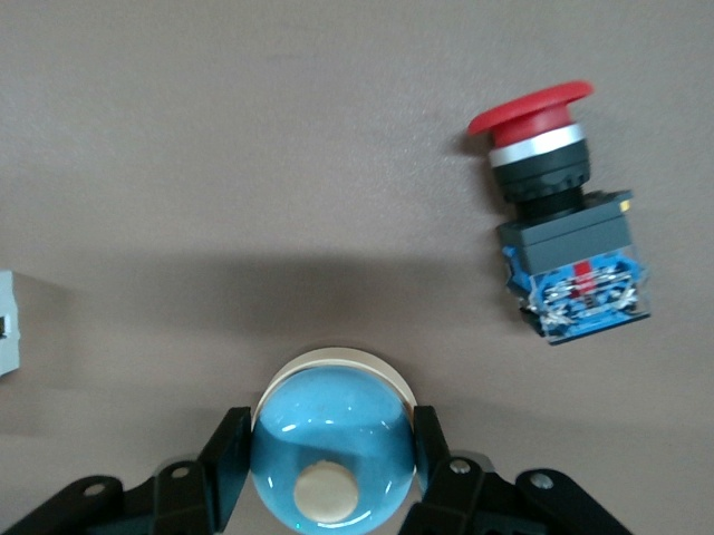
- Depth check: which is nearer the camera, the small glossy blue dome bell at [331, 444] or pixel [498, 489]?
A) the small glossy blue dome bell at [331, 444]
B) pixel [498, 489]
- B
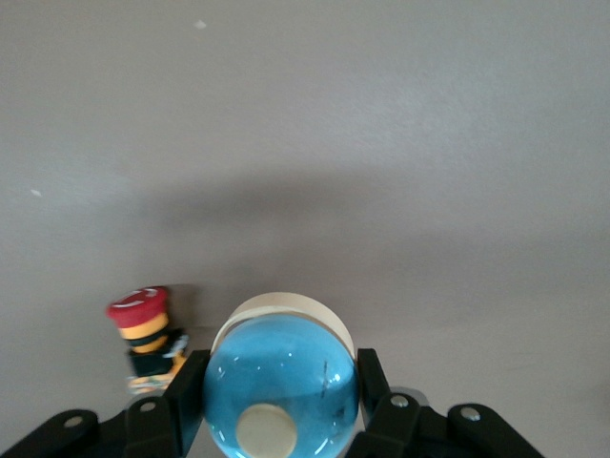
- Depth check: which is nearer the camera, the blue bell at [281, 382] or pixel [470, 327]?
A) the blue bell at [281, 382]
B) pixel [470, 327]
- A
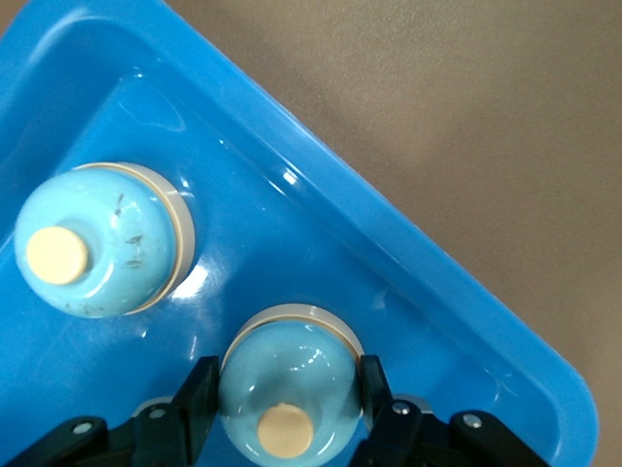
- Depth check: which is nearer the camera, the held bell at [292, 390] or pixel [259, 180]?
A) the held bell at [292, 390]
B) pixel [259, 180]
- A
